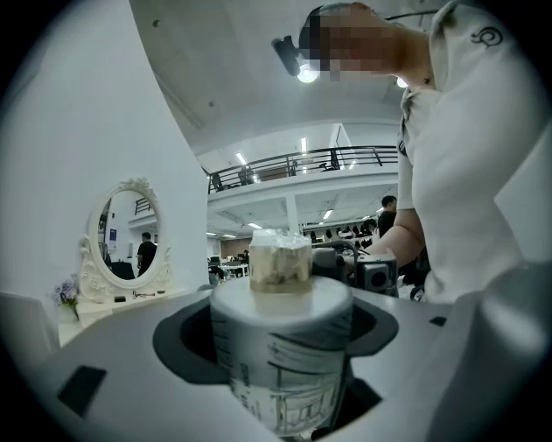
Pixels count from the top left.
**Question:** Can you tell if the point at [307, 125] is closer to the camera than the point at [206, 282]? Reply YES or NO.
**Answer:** NO

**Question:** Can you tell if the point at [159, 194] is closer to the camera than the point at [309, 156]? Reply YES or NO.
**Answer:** YES

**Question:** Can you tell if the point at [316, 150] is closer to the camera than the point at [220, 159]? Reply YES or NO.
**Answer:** YES

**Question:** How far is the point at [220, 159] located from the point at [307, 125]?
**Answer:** approximately 3.60 metres

